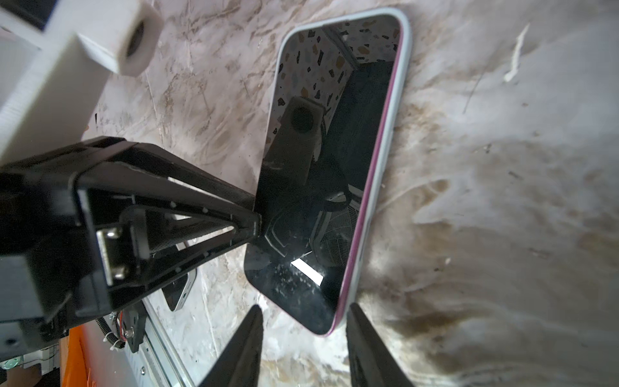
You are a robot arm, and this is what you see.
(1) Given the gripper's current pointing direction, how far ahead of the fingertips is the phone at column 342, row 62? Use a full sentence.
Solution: In the gripper's forward direction, the gap from the tips to the phone at column 342, row 62 measures 6.5 cm.
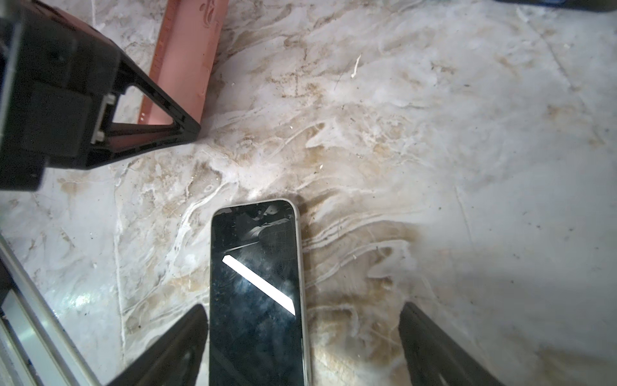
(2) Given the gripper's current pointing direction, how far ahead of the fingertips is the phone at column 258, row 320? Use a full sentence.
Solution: In the gripper's forward direction, the gap from the tips to the phone at column 258, row 320 measures 3.0 cm.
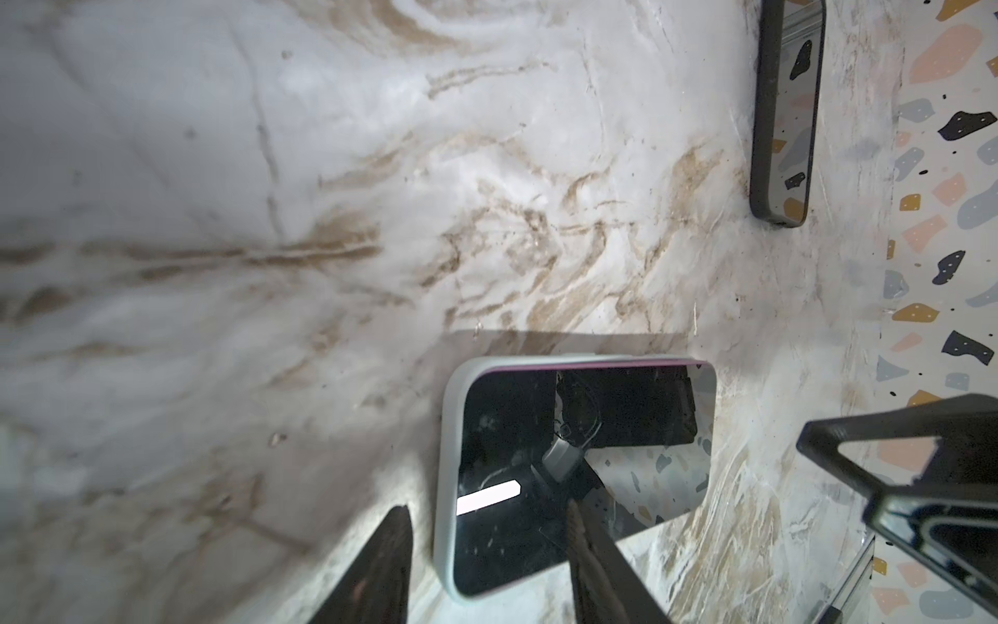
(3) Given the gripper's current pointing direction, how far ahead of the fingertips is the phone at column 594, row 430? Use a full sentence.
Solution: In the gripper's forward direction, the gap from the tips to the phone at column 594, row 430 measures 4.6 cm.
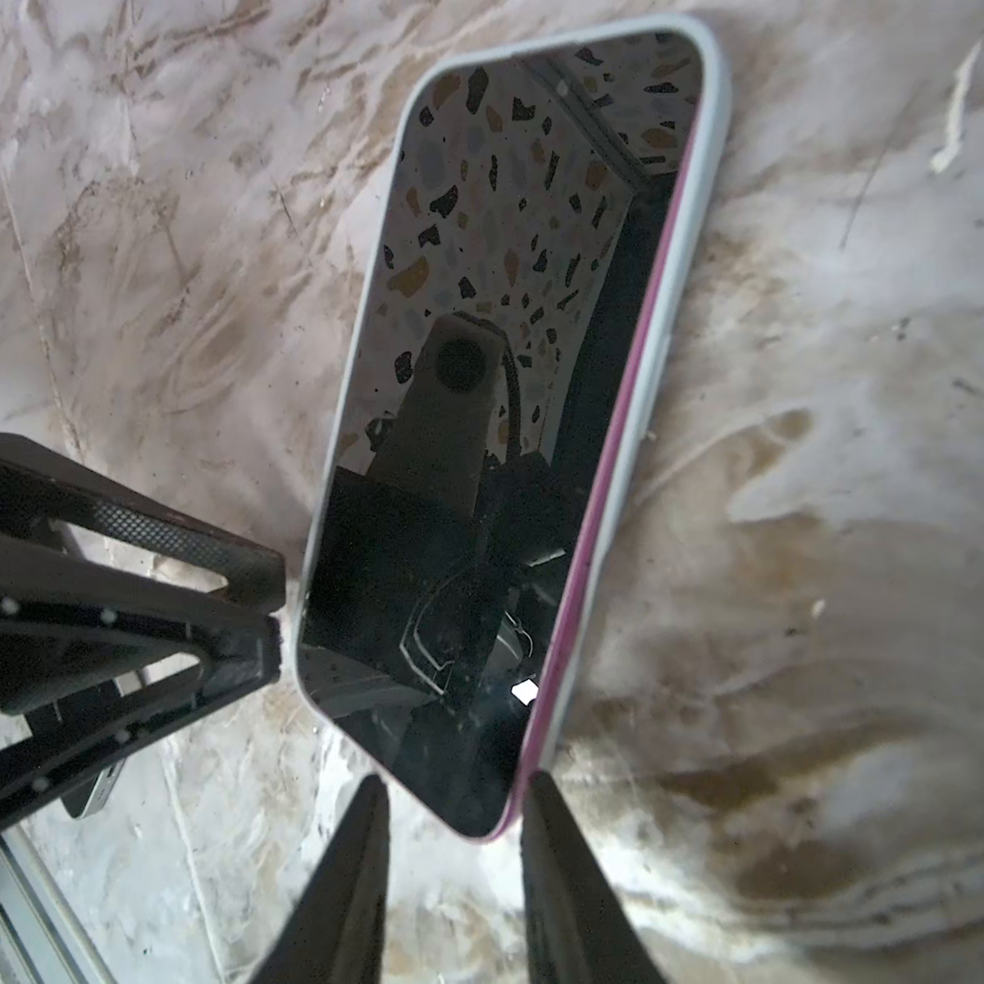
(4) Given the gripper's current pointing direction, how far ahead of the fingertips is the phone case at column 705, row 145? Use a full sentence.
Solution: In the gripper's forward direction, the gap from the tips to the phone case at column 705, row 145 measures 4.8 cm.
